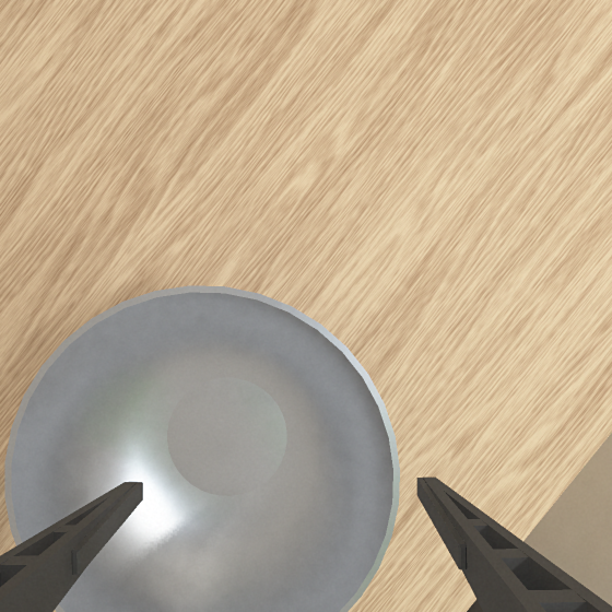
(1) Camera distance of the bowl at (211,456)?
Solution: 24.1 cm
(2) What's the camera depth reading for the point at (204,422)?
Solution: 24.0 cm
(3) Which one is closer to the lens, the point at (70,374) or the point at (292,495), in this image?
Solution: the point at (70,374)
(4) Estimate how far from the lens the point at (149,343) is.
Solution: 21.9 cm
